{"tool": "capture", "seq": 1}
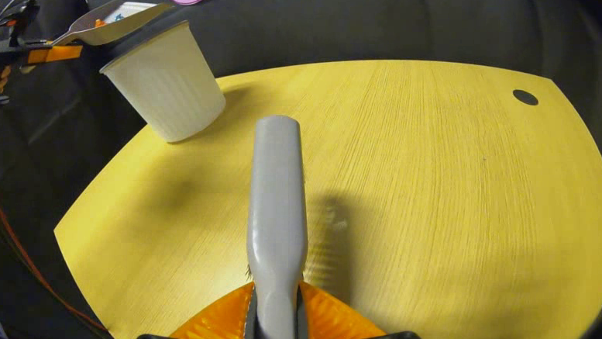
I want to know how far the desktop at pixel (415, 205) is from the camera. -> 0.199 metres
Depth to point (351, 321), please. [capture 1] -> 0.083 metres
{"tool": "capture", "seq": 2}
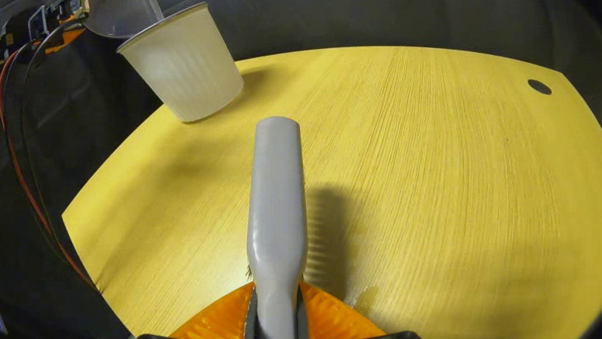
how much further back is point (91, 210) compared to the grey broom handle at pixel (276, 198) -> 0.204 metres
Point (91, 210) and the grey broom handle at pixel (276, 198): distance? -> 0.423 metres
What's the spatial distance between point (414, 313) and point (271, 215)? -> 0.126 metres
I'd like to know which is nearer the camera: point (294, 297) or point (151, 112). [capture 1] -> point (294, 297)
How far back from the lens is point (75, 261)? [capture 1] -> 0.255 metres
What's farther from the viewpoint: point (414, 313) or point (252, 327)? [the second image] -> point (414, 313)
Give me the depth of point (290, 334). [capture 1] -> 0.080 metres
